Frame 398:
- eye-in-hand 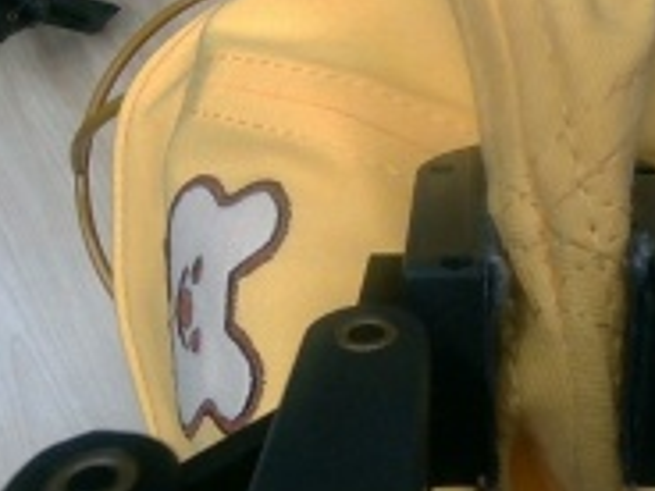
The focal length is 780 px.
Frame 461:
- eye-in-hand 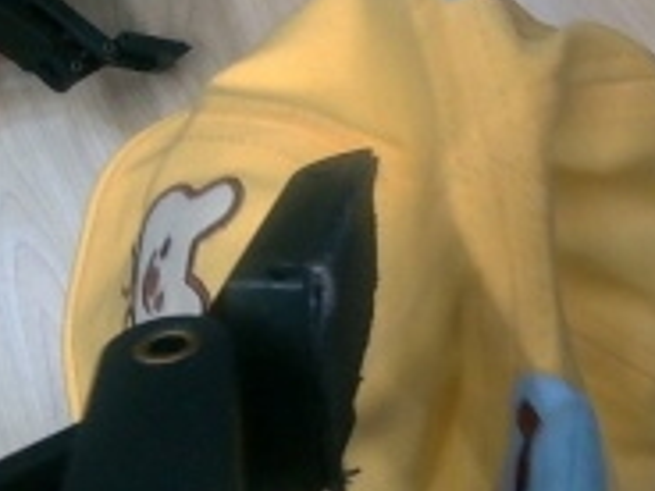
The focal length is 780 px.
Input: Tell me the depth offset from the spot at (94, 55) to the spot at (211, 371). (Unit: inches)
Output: -12.8 inches
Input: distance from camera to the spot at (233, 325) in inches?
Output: 2.9 inches
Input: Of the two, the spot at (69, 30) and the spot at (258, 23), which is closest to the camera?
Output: the spot at (69, 30)
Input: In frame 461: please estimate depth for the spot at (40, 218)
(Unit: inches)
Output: 16.8 inches
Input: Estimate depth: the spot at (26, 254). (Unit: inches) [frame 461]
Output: 16.6 inches
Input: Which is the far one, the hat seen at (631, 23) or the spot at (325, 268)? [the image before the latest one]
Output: the spot at (325, 268)
